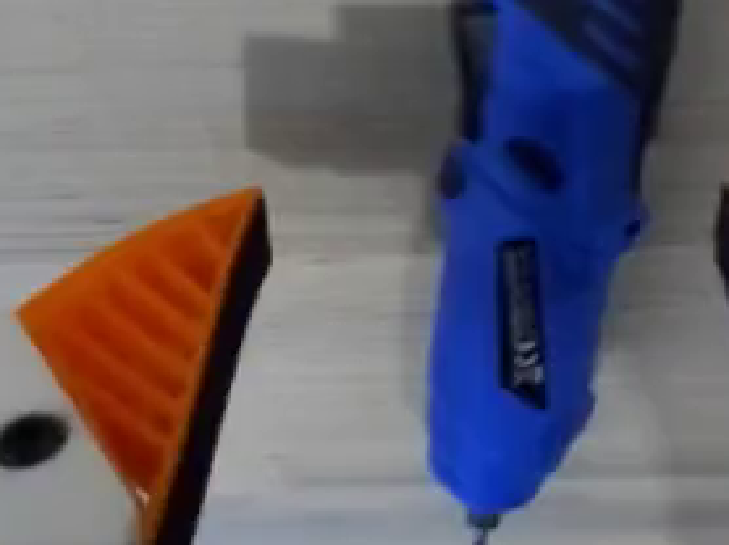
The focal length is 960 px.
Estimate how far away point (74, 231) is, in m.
0.283
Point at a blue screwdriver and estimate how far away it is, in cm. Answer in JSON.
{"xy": [567, 24], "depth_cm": 21.7}
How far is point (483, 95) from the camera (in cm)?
23.2
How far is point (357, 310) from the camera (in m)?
0.294
